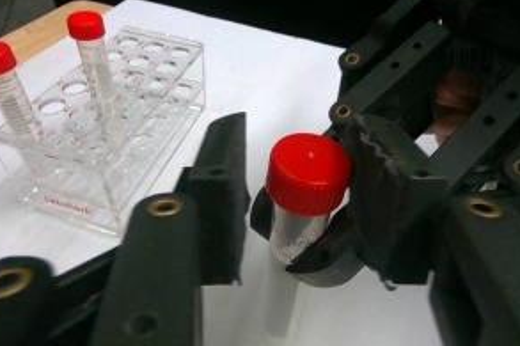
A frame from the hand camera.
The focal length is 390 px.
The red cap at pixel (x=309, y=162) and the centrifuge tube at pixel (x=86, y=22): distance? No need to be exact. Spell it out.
Twenty centimetres
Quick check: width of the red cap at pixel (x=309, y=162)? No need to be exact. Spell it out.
Two centimetres
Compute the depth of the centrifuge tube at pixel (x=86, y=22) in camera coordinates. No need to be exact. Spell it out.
Twenty-three centimetres
